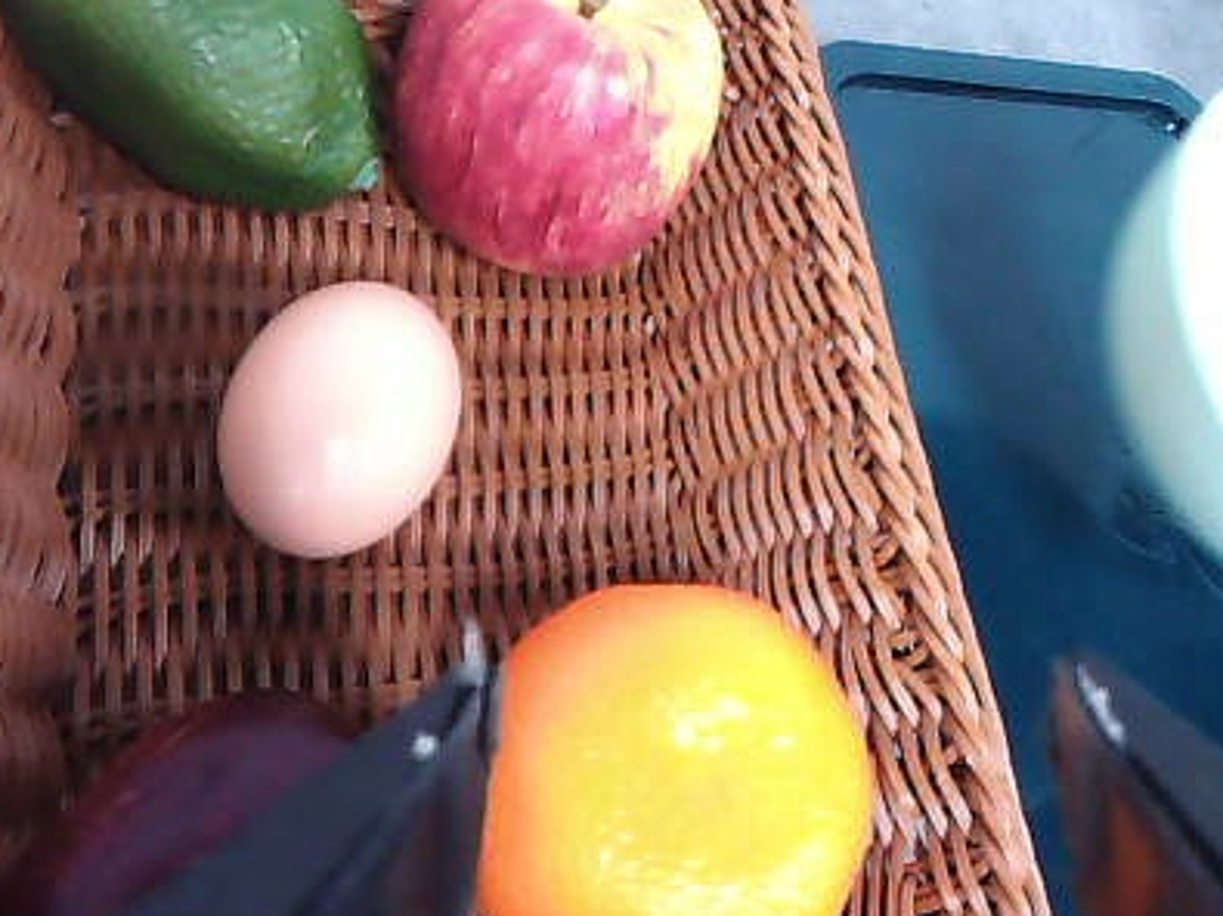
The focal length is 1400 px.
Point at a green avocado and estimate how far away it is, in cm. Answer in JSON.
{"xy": [168, 17], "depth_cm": 27.5}
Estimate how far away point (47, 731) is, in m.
0.254
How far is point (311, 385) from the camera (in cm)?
26.8
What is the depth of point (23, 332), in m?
0.271
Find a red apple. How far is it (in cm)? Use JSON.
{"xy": [558, 63], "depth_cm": 28.7}
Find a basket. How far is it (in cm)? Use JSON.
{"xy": [38, 580], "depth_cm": 25.9}
